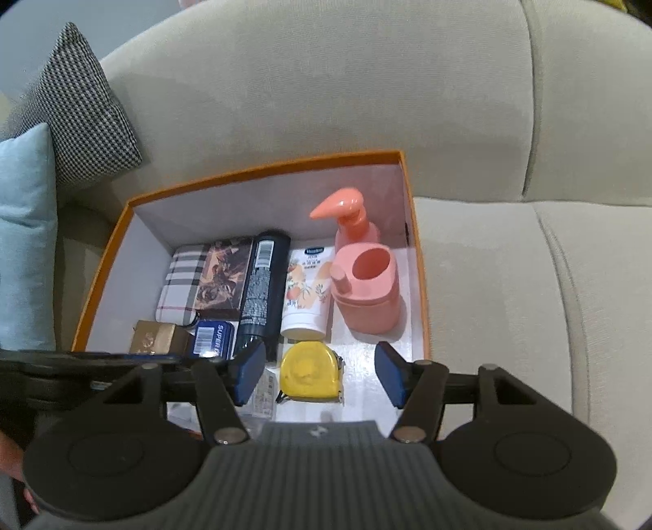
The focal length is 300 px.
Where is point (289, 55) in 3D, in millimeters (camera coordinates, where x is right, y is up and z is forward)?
(-39, 230, 252)

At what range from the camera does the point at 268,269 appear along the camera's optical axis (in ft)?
0.96

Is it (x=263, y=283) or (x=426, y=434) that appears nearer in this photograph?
(x=426, y=434)

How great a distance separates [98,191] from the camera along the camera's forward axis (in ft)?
1.41

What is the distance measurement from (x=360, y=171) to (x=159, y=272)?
268 millimetres

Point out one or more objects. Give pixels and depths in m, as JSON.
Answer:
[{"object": "orange box", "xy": [262, 171], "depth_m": 0.258}, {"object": "yellow tape measure", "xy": [310, 375], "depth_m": 0.246}]

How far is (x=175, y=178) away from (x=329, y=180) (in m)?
0.27

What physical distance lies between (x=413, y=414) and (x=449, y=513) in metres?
0.03

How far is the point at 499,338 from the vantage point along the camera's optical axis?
24.1 cm

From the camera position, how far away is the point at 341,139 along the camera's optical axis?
0.33 meters

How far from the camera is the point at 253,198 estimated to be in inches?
11.10

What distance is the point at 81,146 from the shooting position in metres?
0.29

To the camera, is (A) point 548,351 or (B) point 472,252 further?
(B) point 472,252

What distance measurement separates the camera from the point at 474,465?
0.151 feet

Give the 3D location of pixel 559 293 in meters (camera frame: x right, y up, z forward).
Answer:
(0.230, -0.015, 0.238)

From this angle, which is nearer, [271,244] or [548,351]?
[548,351]

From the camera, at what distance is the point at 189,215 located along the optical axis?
30.5 cm
